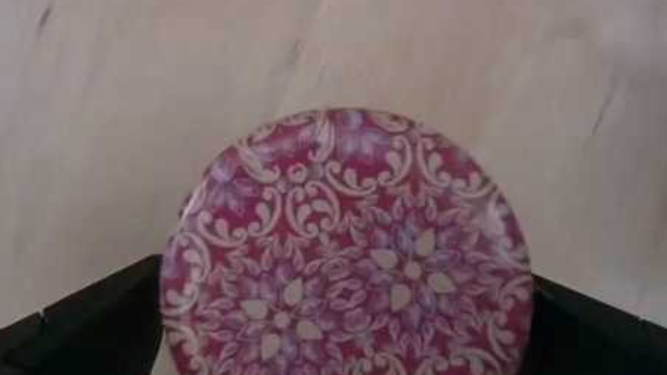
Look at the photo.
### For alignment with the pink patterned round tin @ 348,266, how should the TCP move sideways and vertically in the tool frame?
0.1in to the right, then 0.7in up

